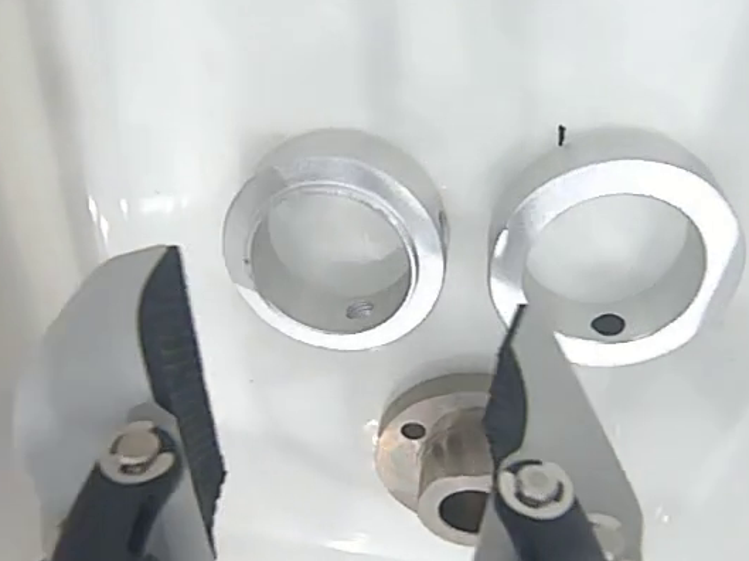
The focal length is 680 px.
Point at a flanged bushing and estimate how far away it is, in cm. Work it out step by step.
Location: (431, 455)
Endpoints: (431, 376), (431, 533)
Apparent size = 533 - 376 = 157 px
Actual size: about 4.2 cm
Distance from the camera = focal length * actual size / apparent size = 680 * 4.2 / 157 = 18.2 cm
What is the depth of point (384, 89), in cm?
13.9
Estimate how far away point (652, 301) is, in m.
0.151
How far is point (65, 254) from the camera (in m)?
0.174
